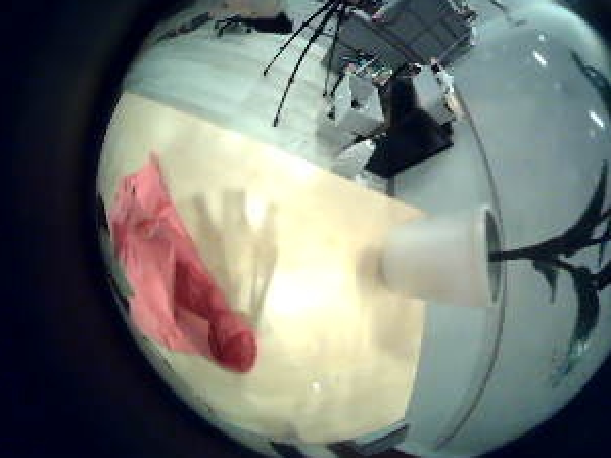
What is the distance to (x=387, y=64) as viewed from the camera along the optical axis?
0.790 metres

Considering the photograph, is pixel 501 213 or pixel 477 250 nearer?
pixel 477 250

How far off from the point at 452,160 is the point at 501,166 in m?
0.335

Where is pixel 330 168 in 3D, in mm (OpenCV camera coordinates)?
(164, -448, 1097)

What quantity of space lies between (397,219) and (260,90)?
1421 mm

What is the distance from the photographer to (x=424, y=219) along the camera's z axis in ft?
0.767

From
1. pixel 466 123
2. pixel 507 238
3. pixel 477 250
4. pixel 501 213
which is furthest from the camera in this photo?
pixel 466 123

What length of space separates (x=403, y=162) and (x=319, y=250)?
42.21 inches

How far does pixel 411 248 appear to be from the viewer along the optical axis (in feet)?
0.716

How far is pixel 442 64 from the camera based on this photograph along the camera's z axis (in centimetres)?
47.2

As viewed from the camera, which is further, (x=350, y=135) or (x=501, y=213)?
(x=350, y=135)

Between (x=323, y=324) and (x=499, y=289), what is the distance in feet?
1.072

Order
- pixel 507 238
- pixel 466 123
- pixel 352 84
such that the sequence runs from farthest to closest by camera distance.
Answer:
pixel 352 84
pixel 466 123
pixel 507 238

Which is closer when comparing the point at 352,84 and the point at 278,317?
the point at 278,317

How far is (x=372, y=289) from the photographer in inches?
11.40

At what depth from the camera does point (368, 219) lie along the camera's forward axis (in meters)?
0.303

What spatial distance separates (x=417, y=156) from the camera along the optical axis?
0.789 m

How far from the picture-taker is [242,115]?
0.960 m

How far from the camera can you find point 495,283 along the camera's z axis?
133 millimetres

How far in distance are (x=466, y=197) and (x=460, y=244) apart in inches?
29.84

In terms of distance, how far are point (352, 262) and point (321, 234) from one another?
0.081 m

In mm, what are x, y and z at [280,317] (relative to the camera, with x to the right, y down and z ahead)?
(-49, 142, 247)

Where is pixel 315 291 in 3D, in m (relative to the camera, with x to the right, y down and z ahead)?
(0.012, 0.105, 0.265)
